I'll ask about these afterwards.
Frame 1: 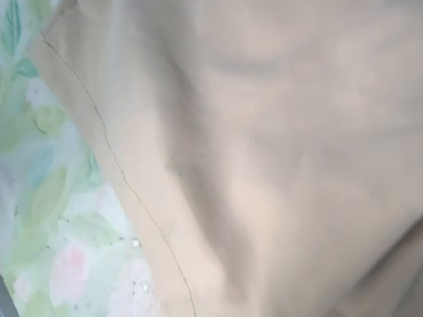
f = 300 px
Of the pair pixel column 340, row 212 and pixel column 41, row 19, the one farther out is pixel column 41, row 19.
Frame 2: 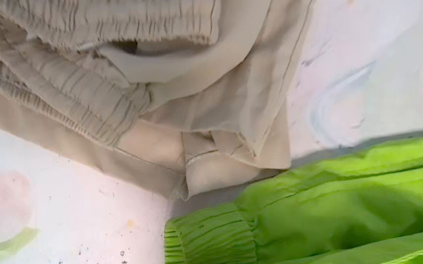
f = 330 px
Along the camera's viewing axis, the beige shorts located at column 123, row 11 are two hundred six millimetres out.
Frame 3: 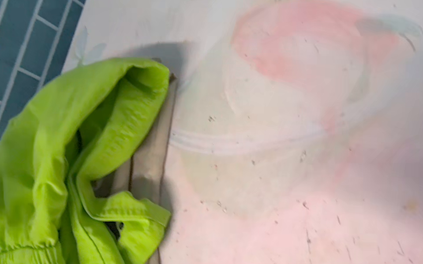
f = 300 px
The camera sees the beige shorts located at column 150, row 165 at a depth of three hundred thirty-three millimetres.
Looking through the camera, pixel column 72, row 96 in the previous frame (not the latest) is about two hundred one millimetres away.
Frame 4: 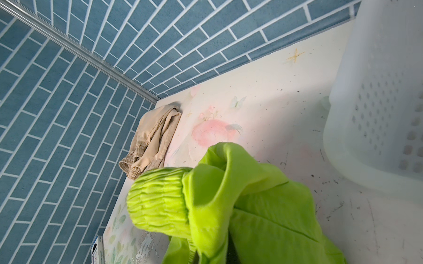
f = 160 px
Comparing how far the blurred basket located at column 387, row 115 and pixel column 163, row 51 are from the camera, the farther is pixel column 163, row 51.
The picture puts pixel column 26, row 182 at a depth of five hundred thirty millimetres.
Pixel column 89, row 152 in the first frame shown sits two hundred thirty-six millimetres from the camera.
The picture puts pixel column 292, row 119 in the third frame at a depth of two hundred forty-eight millimetres.
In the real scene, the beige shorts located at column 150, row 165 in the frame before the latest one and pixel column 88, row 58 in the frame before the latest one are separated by two hundred eighty millimetres, point to point.
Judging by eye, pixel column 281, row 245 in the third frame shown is two hundred seventeen millimetres from the camera.
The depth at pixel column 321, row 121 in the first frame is one hundred forty-seven millimetres.
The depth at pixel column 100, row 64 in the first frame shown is two hundred forty-two millimetres.
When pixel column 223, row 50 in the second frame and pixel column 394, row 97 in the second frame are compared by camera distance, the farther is pixel column 394, row 97 in the second frame.
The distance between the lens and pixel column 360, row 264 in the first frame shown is one hundred twenty-eight millimetres.
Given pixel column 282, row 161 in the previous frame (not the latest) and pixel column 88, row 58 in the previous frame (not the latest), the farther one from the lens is pixel column 88, row 58 in the previous frame (not the latest).
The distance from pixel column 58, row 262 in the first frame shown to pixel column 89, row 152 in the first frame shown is seventy-seven millimetres.
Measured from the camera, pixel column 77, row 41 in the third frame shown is five hundred eighty-eight millimetres away.
